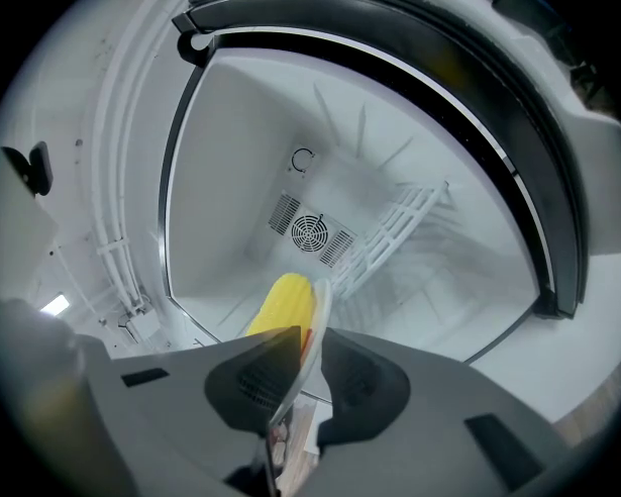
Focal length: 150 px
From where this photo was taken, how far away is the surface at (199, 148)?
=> around 5.1 in
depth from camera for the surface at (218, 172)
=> around 7.0 in
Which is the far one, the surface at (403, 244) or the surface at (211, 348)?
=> the surface at (403, 244)
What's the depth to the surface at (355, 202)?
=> around 11.2 in
